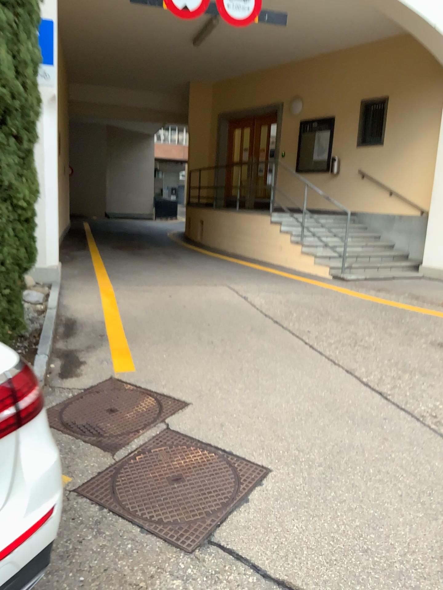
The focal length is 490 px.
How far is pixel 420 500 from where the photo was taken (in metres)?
2.35

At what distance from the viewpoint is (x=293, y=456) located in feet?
8.76

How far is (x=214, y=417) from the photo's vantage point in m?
3.07

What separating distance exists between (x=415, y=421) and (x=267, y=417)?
946mm

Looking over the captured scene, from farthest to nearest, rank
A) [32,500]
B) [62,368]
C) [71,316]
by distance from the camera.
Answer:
[71,316] > [62,368] > [32,500]

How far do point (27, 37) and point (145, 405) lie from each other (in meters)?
2.33

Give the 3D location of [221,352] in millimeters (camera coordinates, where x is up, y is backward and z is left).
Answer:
(-537, -4125, -7)

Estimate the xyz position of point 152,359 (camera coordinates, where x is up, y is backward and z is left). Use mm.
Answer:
(-564, -3908, 542)

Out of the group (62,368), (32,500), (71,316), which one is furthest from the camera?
(71,316)

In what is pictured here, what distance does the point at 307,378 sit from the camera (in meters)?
3.73

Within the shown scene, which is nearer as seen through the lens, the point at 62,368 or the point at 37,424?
the point at 37,424

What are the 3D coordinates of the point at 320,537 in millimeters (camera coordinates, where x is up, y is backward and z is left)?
(-1050, -2078, -422)

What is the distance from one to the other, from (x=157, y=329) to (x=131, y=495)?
2.36m

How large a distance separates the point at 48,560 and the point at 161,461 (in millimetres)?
801

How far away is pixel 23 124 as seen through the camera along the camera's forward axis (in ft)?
9.94

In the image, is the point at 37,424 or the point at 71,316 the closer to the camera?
the point at 37,424

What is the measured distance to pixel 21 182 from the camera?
3.14 metres

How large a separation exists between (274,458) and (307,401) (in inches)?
30.7

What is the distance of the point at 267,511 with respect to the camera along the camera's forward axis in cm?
223

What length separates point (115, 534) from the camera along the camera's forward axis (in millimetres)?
2068

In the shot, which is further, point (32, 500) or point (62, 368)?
point (62, 368)

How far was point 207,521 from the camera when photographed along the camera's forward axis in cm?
214

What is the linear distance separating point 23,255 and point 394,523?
268 centimetres
